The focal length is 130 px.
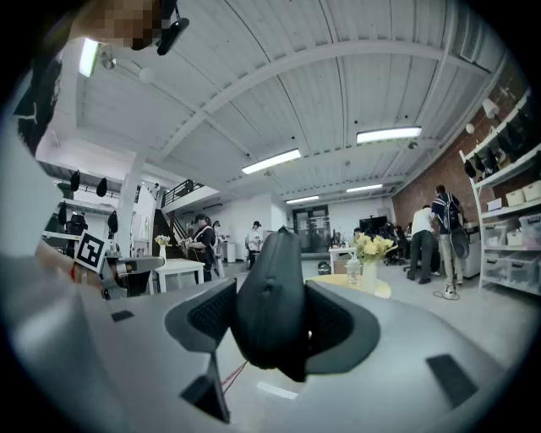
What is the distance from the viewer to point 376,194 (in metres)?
4.83

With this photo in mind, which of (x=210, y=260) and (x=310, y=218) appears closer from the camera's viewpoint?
(x=210, y=260)

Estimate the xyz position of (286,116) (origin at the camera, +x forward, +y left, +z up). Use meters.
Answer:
(1.779, -0.226, 1.667)

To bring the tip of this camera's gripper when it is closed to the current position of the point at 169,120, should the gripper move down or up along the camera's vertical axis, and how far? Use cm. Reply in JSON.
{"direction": "up", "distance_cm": 167.6}

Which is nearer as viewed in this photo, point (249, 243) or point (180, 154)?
point (180, 154)

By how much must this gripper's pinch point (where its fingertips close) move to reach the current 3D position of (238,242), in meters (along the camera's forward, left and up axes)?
(4.885, 1.352, -0.971)

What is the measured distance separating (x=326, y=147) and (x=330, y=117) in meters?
0.84

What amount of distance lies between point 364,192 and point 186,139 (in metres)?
6.40

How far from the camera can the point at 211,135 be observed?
6.734ft

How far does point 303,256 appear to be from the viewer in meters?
5.98

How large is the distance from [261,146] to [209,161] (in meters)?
1.39

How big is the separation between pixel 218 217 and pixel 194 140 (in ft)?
13.30

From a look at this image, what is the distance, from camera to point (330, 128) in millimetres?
2008

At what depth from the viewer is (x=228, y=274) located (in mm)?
3917

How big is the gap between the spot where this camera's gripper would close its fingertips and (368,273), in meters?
0.73

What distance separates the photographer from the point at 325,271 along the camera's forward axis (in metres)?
2.69

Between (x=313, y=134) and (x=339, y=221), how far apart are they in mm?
4427

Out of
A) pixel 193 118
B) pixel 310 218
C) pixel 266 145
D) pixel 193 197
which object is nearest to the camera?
pixel 193 118

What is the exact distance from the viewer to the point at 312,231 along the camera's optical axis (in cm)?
580.2

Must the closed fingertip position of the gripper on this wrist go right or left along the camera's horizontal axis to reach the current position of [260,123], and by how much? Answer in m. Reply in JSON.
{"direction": "left", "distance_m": 0.194}

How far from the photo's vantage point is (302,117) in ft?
5.88

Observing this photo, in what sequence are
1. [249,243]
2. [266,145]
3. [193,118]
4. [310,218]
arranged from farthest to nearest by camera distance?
[310,218] → [249,243] → [266,145] → [193,118]

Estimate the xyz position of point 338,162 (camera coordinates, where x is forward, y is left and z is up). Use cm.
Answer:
(313.3, -182.5, 149.8)

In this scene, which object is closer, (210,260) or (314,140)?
(210,260)

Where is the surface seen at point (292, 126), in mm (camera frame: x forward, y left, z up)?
(2000, -353, 1634)

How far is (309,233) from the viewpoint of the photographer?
5.83 metres

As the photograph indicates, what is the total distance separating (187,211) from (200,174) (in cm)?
370.4
